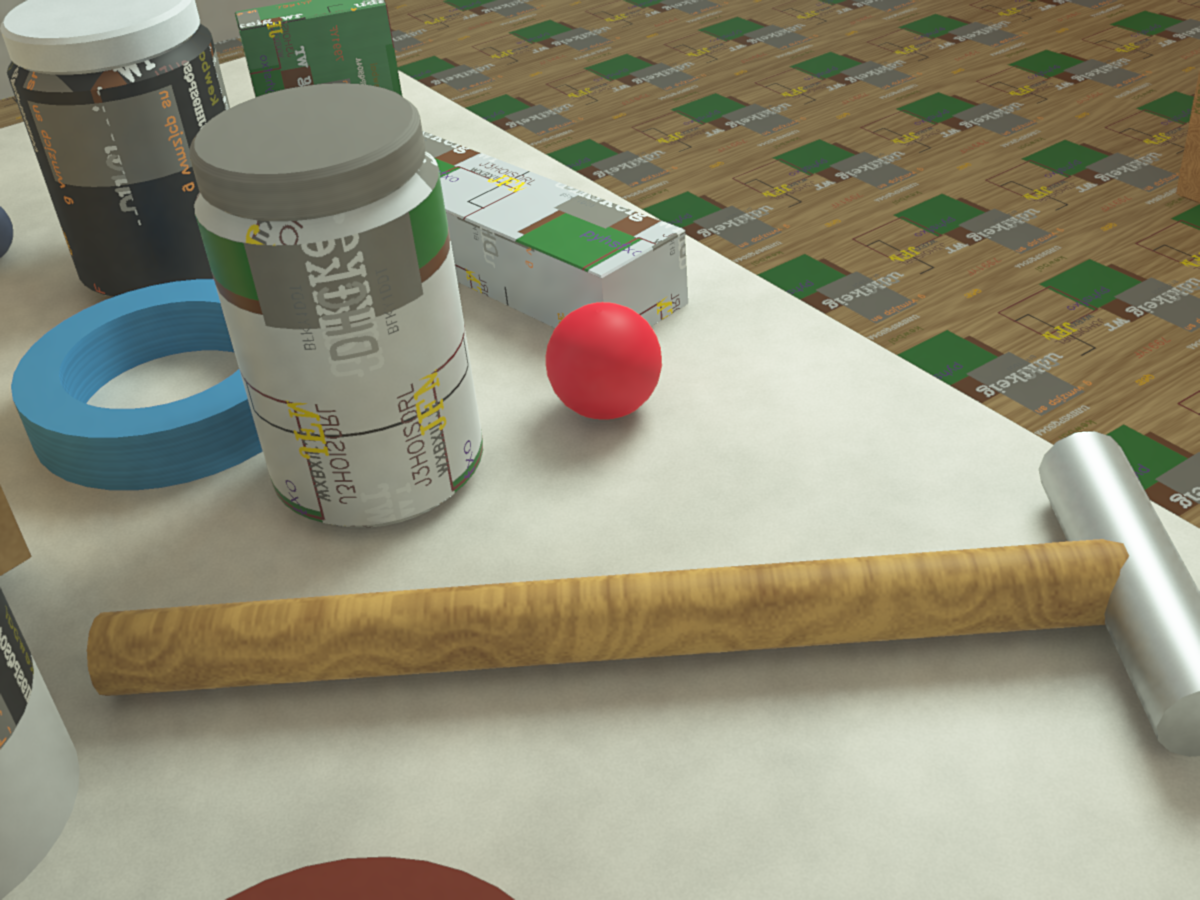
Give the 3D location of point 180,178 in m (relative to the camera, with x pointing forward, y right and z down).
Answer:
(0.571, -0.177, -0.114)

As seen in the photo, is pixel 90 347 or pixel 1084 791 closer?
pixel 1084 791

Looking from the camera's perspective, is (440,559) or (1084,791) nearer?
(1084,791)

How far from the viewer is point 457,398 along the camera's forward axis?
45.3 cm

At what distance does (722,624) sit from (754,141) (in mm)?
1951

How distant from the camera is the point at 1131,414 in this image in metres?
1.570

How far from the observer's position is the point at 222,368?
0.555 metres

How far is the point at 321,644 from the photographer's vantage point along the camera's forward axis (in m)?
0.392

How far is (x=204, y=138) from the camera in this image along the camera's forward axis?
41.0cm

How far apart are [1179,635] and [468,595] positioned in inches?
7.69

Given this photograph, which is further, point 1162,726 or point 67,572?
point 67,572

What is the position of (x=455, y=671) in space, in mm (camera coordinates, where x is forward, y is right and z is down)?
(407, -43, 66)

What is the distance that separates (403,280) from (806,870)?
8.10 inches

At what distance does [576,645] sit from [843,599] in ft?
0.254

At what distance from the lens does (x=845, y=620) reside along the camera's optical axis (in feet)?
1.272

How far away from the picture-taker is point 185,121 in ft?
1.846

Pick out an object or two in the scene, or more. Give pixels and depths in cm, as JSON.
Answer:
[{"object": "jar", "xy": [118, 130], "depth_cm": 55.0}, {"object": "hammer", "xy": [721, 609], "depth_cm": 38.8}]

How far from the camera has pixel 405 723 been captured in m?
0.392
